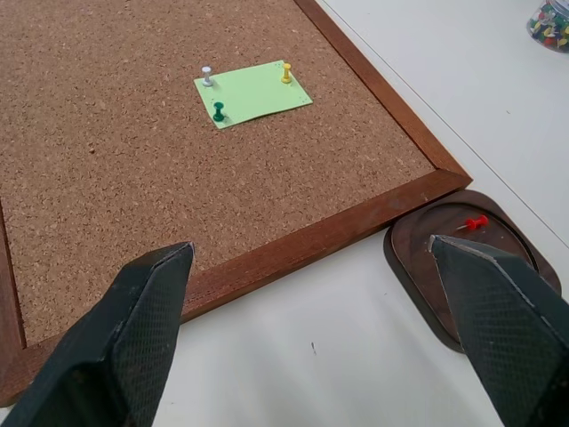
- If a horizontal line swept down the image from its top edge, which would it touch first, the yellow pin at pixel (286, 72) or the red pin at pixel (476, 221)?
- the yellow pin
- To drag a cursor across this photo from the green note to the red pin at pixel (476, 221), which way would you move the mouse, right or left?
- right
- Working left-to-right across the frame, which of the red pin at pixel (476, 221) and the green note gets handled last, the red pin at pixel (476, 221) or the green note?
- the red pin
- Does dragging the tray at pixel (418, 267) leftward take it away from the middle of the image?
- no
